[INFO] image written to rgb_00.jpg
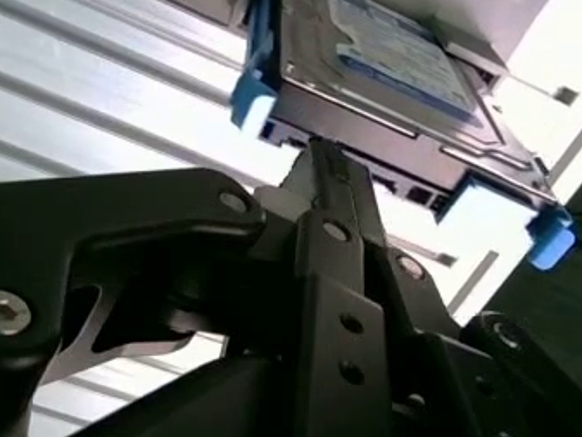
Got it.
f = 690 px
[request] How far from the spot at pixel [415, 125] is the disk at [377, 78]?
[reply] 0.030 meters
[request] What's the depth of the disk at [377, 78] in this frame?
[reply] 0.234 meters
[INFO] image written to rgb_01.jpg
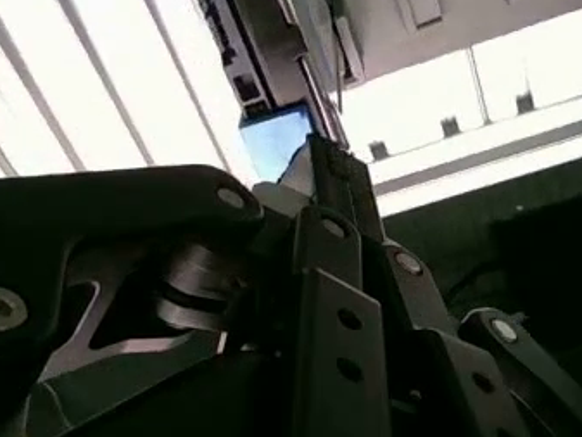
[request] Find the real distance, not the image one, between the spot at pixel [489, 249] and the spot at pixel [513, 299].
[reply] 0.193 meters
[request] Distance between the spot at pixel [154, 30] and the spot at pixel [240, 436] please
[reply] 0.297 meters
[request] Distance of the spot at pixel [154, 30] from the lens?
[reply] 0.341 meters
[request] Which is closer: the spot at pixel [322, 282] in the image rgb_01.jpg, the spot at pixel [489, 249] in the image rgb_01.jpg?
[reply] the spot at pixel [322, 282] in the image rgb_01.jpg
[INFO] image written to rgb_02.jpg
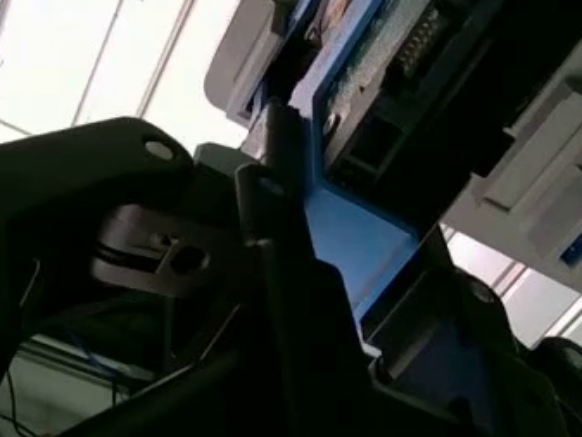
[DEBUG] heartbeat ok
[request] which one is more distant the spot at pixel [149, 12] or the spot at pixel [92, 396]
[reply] the spot at pixel [92, 396]
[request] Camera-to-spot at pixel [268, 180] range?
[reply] 0.116 meters
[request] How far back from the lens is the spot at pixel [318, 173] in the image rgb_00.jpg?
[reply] 0.148 meters
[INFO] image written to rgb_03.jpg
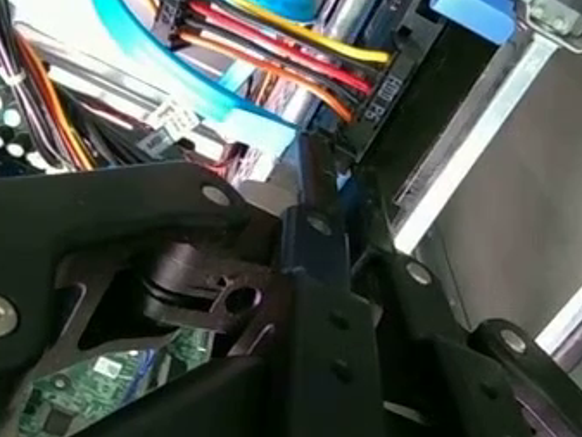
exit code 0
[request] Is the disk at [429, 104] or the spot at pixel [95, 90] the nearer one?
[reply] the disk at [429, 104]
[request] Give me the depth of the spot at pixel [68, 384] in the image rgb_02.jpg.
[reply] 1.287 meters
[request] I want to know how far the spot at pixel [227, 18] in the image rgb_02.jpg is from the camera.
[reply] 0.257 meters
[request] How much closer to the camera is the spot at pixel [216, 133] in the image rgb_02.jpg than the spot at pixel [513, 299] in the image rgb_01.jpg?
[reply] 0.925 meters
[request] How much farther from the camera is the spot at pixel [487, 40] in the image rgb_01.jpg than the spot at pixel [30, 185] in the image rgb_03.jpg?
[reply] 0.242 meters
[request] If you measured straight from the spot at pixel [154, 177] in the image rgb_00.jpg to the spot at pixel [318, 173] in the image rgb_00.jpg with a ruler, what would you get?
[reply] 0.047 meters
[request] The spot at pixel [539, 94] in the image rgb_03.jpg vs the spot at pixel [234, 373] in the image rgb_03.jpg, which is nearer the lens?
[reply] the spot at pixel [234, 373] in the image rgb_03.jpg
